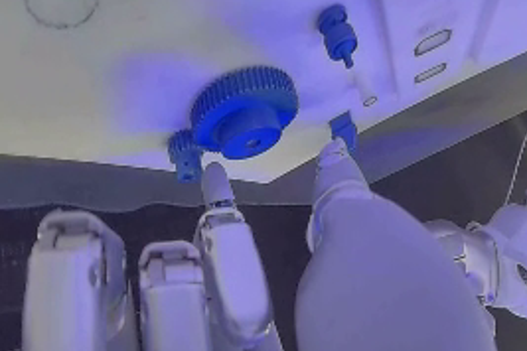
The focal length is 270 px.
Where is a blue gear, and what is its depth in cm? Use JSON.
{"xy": [241, 115], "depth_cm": 13.0}
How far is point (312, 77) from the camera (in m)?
0.150
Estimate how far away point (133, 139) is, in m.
0.136
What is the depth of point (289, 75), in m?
0.140
